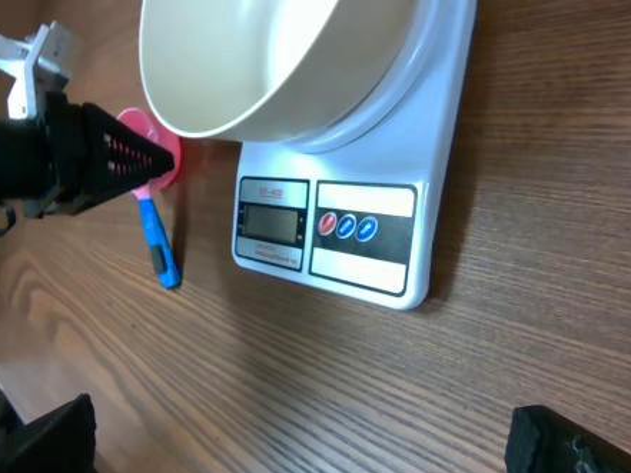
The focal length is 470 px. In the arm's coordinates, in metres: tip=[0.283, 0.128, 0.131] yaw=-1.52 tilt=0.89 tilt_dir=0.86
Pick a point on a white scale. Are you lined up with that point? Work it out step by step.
White scale: pixel (336, 202)
Going straight down, the gripper lands at: (530, 370)
Error right in the image ≈ -0.092 m
Error up in the image ≈ 0.087 m
Image right, in the arm's axes = (cos(yaw), sin(yaw)) = (cos(-1.52), sin(-1.52)) = (0.051, -0.999)
Image up, in the arm's axes = (-sin(yaw), cos(yaw)) = (0.999, 0.051)
Move = error right * image right + error up * image up = -0.092 * (0.051, -0.999) + 0.087 * (0.999, 0.051) = (0.082, 0.096) m
Target = tip + move = (0.283, 0.128) + (0.082, 0.096) = (0.365, 0.224) m
Length of the move = sqrt(0.082^2 + 0.096^2) = 0.126 m
Lined up (within 0.02 m)? 0.126 >= 0.02, so no
